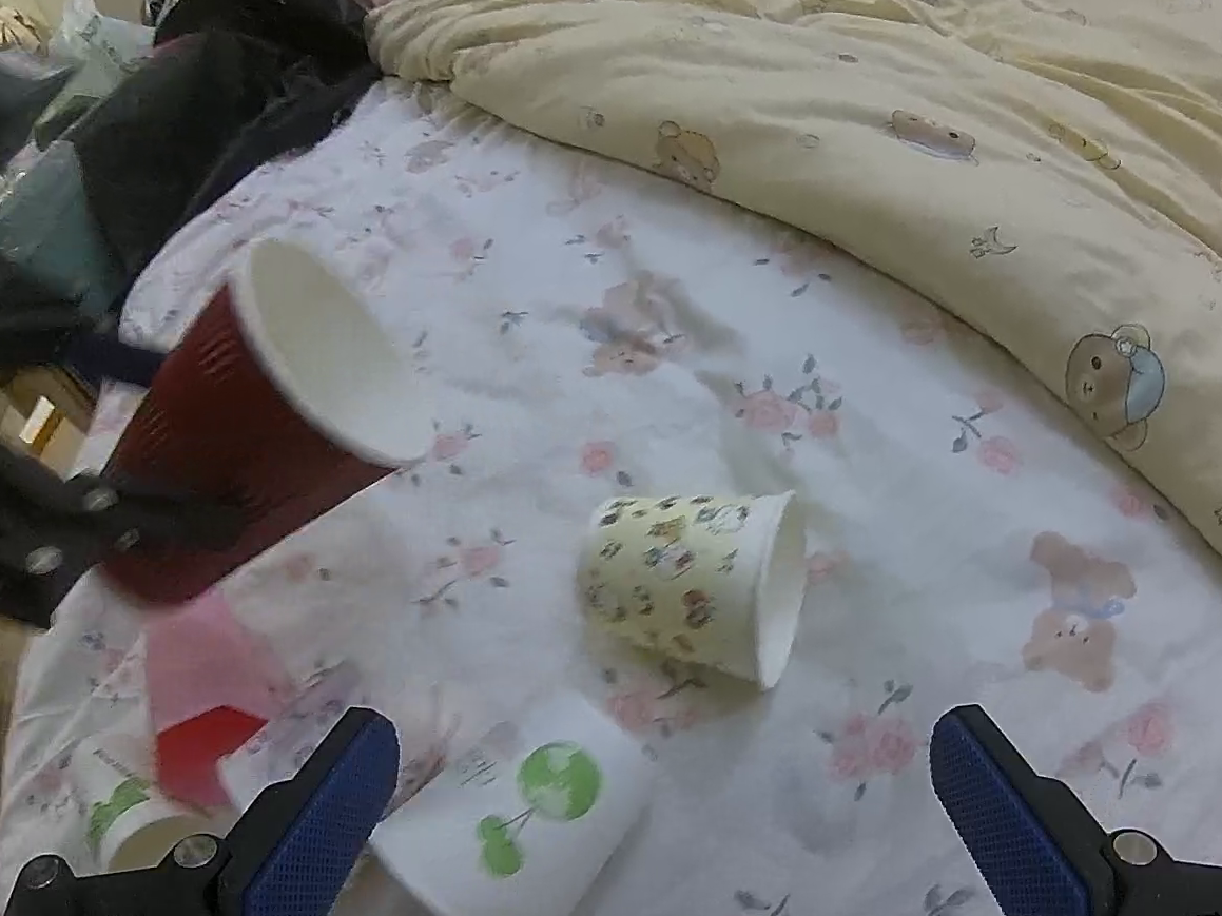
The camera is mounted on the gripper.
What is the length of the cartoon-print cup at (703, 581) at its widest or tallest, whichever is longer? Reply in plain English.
Approximately 8.5 cm.
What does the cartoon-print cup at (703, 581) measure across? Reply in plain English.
About 5.6 cm.
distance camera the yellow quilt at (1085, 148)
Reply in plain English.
About 29.2 cm.
